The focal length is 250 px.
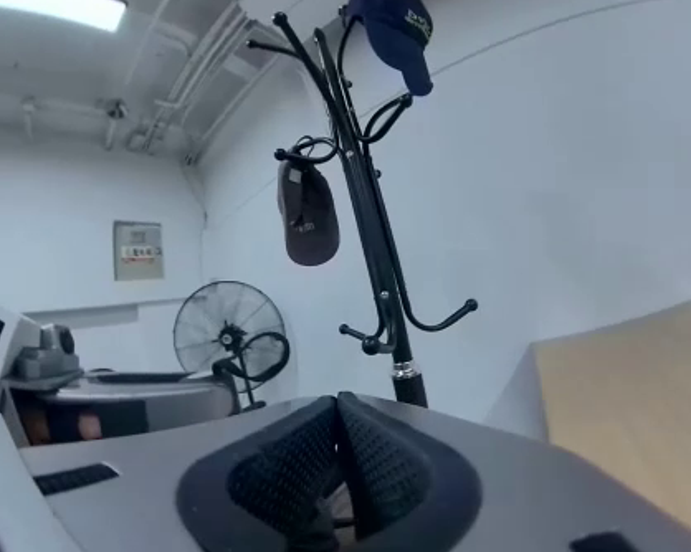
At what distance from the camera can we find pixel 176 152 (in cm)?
243.2

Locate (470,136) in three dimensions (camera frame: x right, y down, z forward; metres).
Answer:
(0.617, -0.679, 1.063)

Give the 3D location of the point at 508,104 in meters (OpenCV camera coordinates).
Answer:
(0.790, -0.811, 0.940)

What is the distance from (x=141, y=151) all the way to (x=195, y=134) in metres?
0.681

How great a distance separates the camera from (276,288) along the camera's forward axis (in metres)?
1.890

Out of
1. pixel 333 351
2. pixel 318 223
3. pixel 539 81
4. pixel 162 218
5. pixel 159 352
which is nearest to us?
pixel 318 223

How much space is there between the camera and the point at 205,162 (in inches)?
101.38

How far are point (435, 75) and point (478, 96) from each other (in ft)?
0.961

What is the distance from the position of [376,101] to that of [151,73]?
6.693 ft

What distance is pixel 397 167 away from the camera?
1285mm

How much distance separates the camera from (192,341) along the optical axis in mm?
1613

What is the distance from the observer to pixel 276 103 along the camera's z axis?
1.855m

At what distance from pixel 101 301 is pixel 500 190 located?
3032 mm

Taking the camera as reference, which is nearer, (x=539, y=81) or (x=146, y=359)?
(x=539, y=81)

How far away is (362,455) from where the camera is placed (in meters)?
0.085

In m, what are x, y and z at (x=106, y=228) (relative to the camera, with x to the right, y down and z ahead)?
(-2.294, -0.442, 1.811)

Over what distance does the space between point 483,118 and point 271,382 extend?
2.344 metres

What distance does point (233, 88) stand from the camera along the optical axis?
194.9 cm

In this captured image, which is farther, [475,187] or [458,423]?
[475,187]

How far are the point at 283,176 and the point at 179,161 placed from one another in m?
2.921

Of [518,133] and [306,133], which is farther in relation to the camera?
[306,133]

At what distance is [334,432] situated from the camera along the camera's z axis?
0.325 ft

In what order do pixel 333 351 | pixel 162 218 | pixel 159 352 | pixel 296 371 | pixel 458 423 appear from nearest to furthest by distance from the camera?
pixel 458 423 < pixel 333 351 < pixel 296 371 < pixel 159 352 < pixel 162 218
